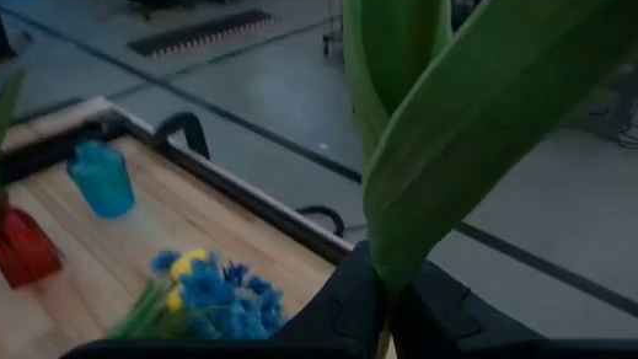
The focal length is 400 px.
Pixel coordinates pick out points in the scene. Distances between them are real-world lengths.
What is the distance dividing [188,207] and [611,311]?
1461 millimetres

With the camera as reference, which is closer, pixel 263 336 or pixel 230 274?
pixel 263 336

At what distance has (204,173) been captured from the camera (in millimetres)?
624

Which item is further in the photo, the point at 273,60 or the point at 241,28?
the point at 241,28

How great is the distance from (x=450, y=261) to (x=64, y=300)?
1.326 m

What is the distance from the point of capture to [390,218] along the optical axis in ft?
0.258

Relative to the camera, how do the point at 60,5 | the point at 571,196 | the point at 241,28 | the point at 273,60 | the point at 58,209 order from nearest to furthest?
the point at 58,209 → the point at 571,196 → the point at 273,60 → the point at 241,28 → the point at 60,5

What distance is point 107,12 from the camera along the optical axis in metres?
4.171

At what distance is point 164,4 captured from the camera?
4.299 meters

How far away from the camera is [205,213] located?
1.862ft

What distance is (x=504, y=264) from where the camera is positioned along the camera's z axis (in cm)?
148.4

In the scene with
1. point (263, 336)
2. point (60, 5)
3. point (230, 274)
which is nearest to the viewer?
point (263, 336)

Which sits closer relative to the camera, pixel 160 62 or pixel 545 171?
pixel 545 171

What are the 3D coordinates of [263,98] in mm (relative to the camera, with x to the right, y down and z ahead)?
(-355, -522, 2642)

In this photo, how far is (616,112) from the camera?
7.009 ft

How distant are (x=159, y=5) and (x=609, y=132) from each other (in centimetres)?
424.4

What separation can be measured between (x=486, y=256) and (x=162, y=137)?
1.296 m

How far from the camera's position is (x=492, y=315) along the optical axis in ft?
0.207

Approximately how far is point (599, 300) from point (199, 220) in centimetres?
144.6

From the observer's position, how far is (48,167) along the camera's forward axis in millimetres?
665

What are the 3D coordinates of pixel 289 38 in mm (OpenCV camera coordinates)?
(-249, -1211, 3493)

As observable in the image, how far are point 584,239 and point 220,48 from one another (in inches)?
114.90

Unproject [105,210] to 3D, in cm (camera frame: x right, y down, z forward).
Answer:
(-29.0, 4.3, 56.1)
